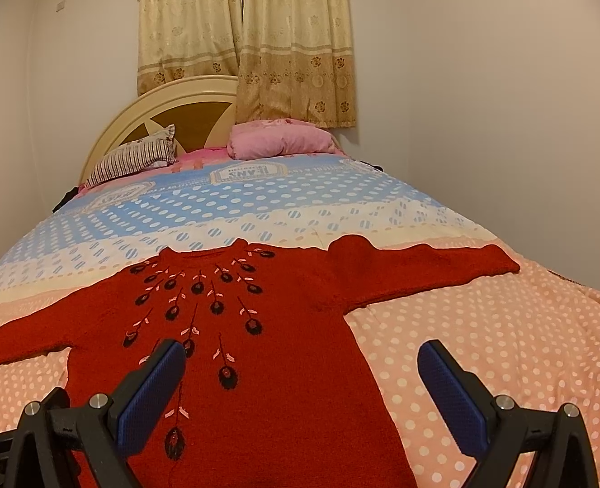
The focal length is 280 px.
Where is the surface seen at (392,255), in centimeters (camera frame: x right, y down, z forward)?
(15.5, 1.8, 44.9)

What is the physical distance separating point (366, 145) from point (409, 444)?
201.2cm

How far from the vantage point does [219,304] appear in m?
0.36

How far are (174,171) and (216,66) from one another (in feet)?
2.79

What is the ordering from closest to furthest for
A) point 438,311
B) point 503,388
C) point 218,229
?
point 503,388 < point 438,311 < point 218,229

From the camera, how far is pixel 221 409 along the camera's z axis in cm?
21.3

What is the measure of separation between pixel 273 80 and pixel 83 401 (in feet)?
6.02

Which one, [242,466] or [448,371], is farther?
[242,466]

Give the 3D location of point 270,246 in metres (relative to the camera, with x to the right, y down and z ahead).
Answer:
(-0.053, 0.005, 0.499)

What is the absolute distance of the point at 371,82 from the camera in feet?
5.68

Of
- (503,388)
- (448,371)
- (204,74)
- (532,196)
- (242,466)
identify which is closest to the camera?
(448,371)

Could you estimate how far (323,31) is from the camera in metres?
1.47

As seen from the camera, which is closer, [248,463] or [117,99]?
[248,463]

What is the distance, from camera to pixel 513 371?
213 mm

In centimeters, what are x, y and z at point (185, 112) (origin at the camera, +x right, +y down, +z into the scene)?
(-73.1, -85.5, 154.4)

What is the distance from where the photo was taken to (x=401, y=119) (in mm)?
1878

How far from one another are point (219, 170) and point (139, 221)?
1.700 ft

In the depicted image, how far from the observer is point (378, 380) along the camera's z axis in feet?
0.78

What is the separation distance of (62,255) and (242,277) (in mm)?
526

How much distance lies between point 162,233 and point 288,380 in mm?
494

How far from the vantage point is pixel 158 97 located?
1.46 metres

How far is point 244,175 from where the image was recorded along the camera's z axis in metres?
1.02

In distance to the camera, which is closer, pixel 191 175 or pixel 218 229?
pixel 218 229
